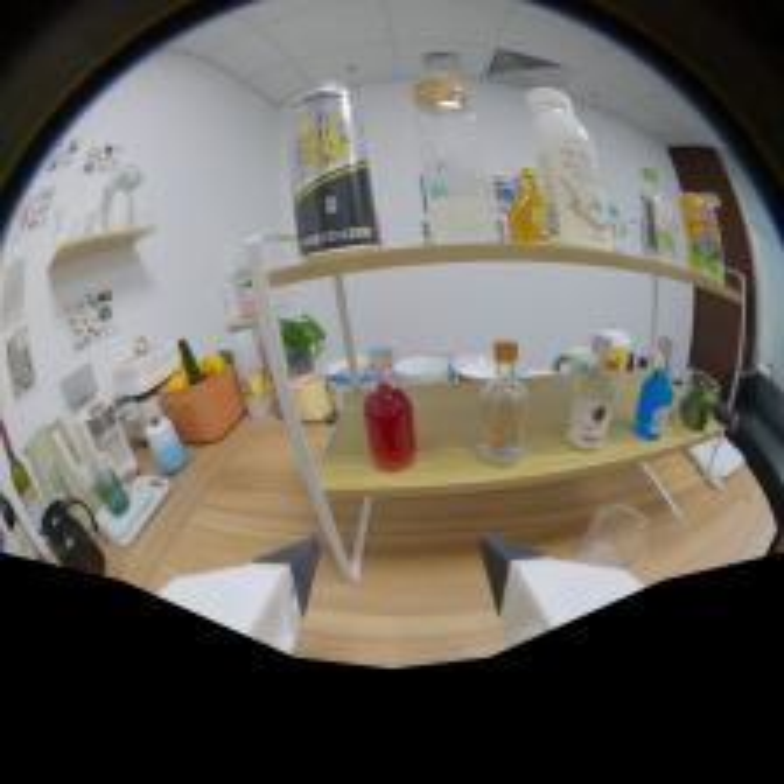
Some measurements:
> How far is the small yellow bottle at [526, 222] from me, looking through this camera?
25.2 cm
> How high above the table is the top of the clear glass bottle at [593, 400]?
25.0 cm
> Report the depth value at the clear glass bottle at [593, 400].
20.8 cm
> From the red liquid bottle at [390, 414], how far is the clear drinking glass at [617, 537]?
23.6 cm
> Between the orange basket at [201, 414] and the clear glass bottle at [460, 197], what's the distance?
65.2 cm
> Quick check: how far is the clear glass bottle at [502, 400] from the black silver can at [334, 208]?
17.2 cm
